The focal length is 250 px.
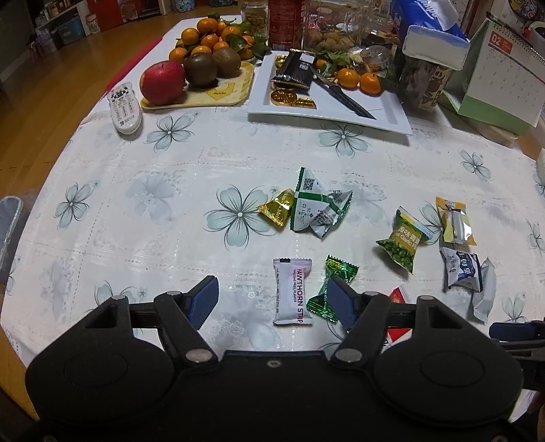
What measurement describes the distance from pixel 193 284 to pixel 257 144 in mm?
196

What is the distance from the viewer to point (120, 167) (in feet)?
1.006

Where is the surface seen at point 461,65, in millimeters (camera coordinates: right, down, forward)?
(277, -233, 244)

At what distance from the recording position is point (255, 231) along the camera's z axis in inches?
10.49

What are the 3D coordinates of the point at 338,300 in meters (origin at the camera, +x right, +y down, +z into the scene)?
(0.032, 0.040, 0.121)

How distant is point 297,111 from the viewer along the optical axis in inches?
13.15

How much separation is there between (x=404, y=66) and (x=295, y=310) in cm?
43.1

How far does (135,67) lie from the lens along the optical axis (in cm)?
46.0

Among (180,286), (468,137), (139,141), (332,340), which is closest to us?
(332,340)

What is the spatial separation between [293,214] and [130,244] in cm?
18.5

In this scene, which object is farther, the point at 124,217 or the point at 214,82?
the point at 214,82

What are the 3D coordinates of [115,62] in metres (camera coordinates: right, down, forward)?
(-1.014, -1.016, 1.140)

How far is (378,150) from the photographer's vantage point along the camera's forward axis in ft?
1.082

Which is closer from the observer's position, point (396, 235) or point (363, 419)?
point (363, 419)

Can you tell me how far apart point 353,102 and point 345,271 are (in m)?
0.275

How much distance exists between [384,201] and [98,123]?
48.9 cm

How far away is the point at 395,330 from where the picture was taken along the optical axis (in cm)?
20.5

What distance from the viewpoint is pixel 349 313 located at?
0.105 m

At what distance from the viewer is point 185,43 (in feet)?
1.356

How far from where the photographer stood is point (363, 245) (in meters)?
0.262

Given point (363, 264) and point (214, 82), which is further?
point (214, 82)

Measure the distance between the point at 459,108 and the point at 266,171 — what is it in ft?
1.247

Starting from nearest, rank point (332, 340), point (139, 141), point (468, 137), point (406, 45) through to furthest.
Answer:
point (332, 340)
point (406, 45)
point (139, 141)
point (468, 137)
